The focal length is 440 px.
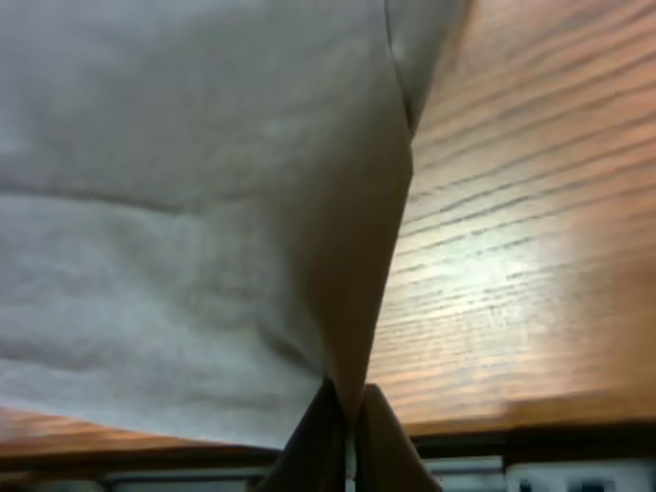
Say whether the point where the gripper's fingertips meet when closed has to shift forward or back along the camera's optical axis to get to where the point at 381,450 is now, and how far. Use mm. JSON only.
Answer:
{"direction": "back", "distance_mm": 31}

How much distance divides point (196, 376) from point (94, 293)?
83 mm

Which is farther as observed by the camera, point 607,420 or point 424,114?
point 607,420

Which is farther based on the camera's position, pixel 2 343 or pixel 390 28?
pixel 2 343

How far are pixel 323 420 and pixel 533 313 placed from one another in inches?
7.01

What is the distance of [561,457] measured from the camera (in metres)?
0.234

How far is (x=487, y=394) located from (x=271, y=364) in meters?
0.128

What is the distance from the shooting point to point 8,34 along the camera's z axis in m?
0.224

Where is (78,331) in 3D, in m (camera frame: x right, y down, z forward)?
(-0.168, 0.058, 0.306)

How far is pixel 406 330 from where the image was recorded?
0.243m

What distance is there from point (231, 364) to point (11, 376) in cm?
19.2

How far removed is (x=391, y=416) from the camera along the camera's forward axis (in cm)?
7.6

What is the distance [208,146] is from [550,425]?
22.8 centimetres

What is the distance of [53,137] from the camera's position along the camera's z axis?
24.2 centimetres

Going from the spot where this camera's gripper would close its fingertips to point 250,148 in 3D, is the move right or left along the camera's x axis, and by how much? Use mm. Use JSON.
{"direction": "left", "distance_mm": 41}

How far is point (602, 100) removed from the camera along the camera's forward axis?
0.556ft

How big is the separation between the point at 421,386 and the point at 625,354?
4.22 inches

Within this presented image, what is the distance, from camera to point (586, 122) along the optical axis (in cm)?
17.4

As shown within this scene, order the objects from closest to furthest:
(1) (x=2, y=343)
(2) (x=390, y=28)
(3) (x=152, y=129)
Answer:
(2) (x=390, y=28) → (3) (x=152, y=129) → (1) (x=2, y=343)

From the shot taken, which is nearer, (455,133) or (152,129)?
(455,133)

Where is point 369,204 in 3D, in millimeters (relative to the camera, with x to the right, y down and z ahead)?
(21, -20, 216)

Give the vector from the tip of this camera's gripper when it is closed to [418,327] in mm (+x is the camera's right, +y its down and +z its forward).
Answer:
(45, 10, 145)

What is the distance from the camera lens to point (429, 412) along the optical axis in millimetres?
265

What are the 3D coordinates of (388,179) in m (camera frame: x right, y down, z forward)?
(0.029, -0.031, 0.208)

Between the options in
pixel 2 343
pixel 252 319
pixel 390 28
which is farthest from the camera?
pixel 2 343

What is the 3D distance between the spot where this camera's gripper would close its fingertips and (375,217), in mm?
134

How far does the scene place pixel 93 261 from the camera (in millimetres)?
273
